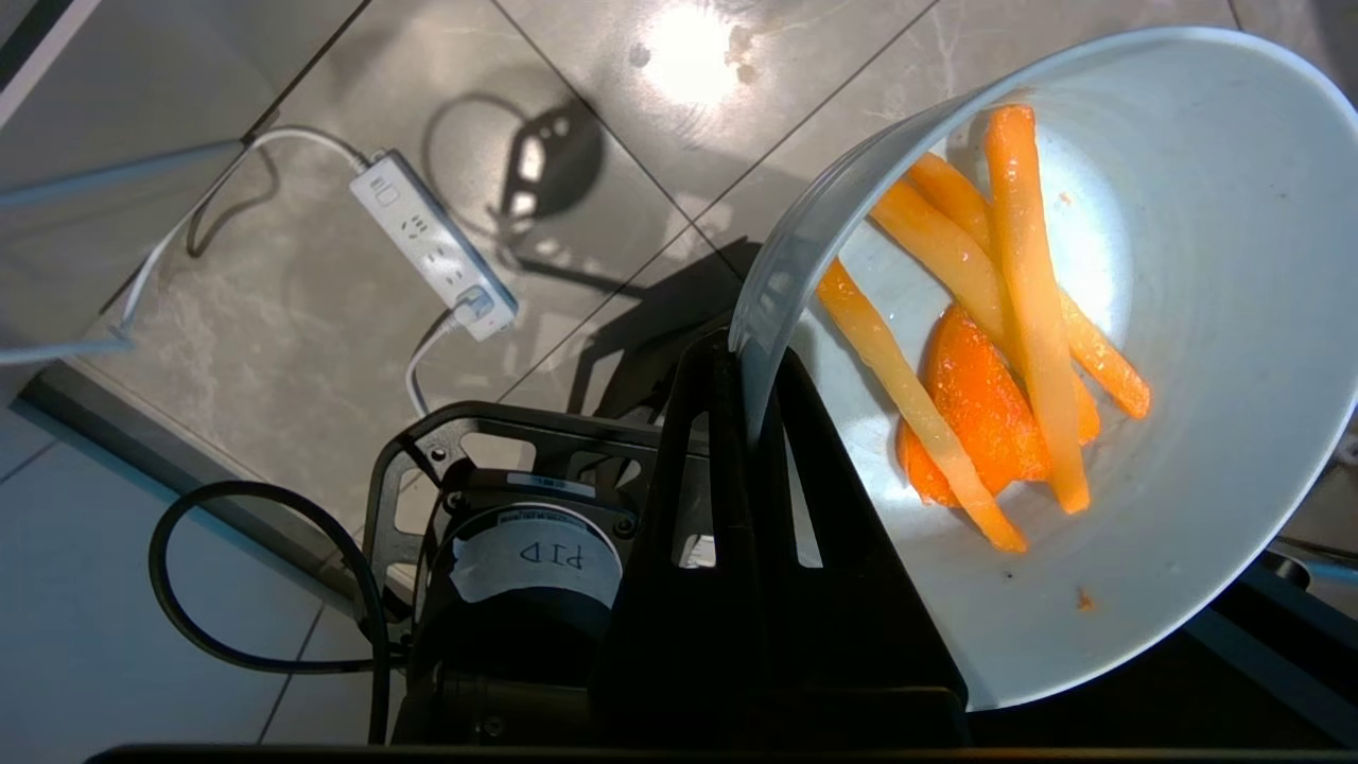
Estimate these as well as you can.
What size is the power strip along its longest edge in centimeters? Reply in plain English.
Somewhere around 20.8 cm.
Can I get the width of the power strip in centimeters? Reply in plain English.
My estimate is 6.2 cm.
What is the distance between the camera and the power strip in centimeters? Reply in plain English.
I'd estimate 70.3 cm.
